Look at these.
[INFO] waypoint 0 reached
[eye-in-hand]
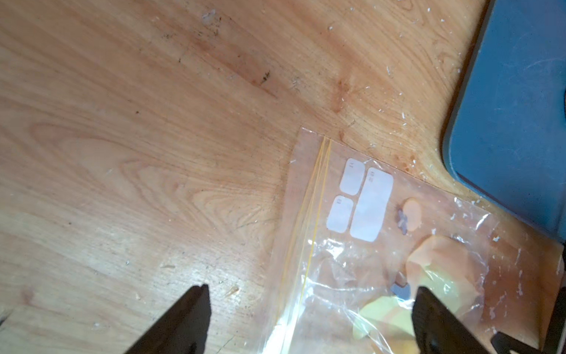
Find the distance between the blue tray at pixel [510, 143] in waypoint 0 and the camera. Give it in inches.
9.6
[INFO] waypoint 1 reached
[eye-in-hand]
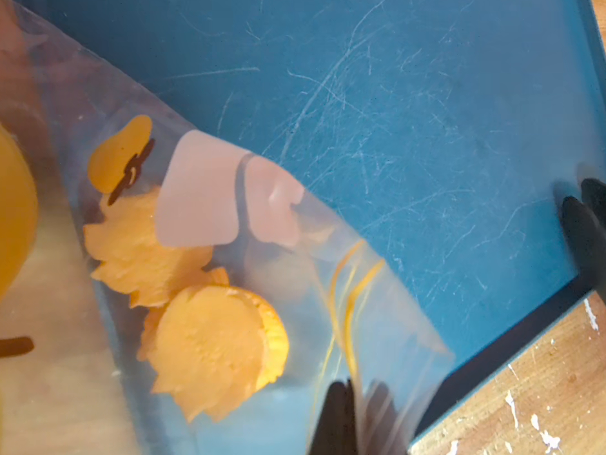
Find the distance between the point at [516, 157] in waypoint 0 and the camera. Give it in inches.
9.9
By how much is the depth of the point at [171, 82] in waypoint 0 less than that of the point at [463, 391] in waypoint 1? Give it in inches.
3.5
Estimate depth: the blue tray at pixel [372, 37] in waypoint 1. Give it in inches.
9.0
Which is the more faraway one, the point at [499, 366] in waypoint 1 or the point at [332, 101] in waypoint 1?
point at [499, 366] in waypoint 1
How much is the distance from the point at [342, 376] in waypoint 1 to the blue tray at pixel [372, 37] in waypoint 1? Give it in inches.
6.4
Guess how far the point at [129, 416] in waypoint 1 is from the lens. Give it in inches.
7.4
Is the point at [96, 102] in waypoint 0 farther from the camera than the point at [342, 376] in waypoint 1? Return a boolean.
False
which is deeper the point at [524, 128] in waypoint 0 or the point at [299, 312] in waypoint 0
point at [524, 128] in waypoint 0
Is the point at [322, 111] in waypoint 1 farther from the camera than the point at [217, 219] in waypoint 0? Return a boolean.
True
